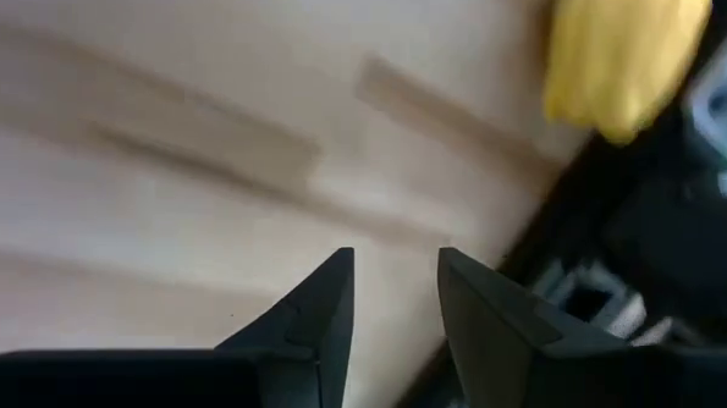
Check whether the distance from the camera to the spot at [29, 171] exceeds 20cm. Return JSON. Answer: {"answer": false}
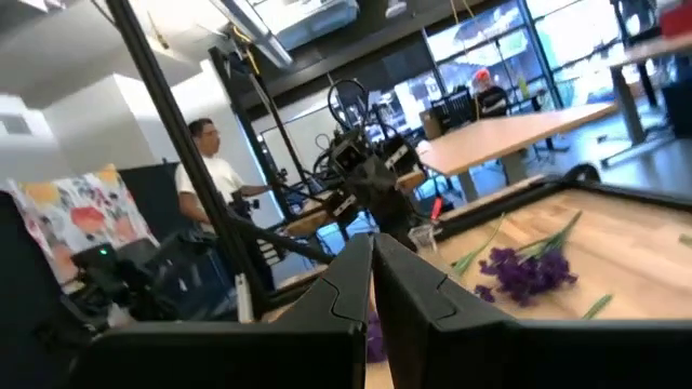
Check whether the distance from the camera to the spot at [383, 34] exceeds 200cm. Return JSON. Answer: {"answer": true}
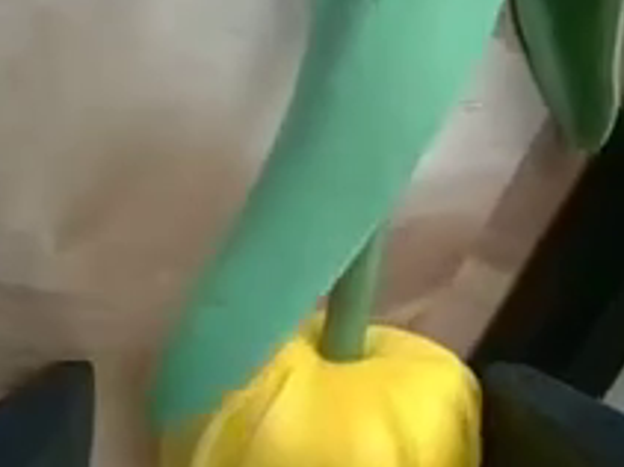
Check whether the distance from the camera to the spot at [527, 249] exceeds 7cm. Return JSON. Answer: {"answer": true}
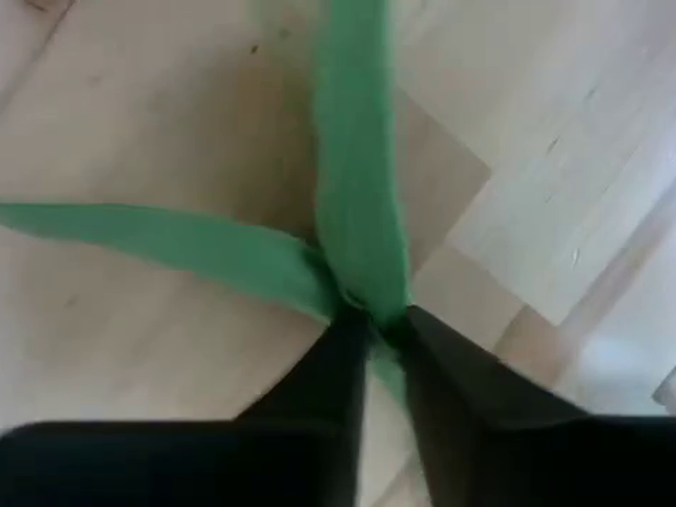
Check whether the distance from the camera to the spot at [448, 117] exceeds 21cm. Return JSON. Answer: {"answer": false}
